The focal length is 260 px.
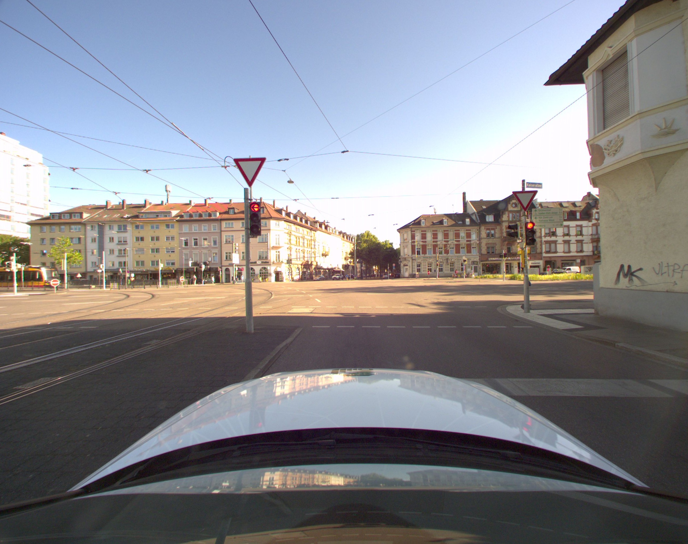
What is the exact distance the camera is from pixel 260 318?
8076 mm

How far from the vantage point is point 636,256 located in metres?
6.58

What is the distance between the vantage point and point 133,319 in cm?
860

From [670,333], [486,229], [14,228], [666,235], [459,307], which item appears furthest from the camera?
[14,228]

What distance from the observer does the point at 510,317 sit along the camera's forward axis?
8.31 m

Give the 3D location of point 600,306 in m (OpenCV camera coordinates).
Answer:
(7.34, 1.03, 7.50)

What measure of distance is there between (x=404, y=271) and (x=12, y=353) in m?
57.6

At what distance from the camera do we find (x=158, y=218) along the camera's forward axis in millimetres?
58534

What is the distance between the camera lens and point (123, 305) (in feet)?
43.1

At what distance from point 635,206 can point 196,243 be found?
66.6 m

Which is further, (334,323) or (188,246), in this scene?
(188,246)

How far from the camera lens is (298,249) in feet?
219

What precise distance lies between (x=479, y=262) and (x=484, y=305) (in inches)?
2040

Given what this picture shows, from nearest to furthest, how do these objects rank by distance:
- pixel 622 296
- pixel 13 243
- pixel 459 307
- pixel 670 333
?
pixel 670 333
pixel 622 296
pixel 459 307
pixel 13 243

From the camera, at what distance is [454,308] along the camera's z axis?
33.4ft

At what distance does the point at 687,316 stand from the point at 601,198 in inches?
142

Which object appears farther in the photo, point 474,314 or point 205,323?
point 474,314

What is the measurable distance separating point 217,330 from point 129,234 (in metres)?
70.2

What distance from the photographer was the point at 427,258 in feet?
188

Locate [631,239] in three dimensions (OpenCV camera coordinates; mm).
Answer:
(7368, -786, 6704)

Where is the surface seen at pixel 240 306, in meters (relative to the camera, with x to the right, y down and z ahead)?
(-4.76, 1.57, 11.35)

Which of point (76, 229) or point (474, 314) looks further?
point (76, 229)

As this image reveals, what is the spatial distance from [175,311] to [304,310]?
17.3ft
